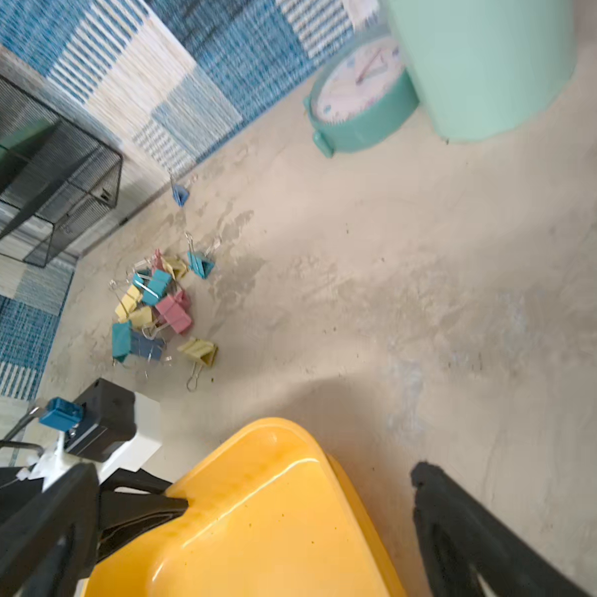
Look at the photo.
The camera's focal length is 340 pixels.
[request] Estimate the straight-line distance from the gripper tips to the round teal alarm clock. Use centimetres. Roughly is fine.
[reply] About 37 centimetres
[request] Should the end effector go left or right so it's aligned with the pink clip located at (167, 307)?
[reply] Left
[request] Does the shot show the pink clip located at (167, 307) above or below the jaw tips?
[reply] Above
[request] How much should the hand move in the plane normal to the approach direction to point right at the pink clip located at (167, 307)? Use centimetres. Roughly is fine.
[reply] Left: 12 centimetres / down: 14 centimetres
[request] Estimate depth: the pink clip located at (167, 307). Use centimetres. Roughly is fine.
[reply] About 47 centimetres
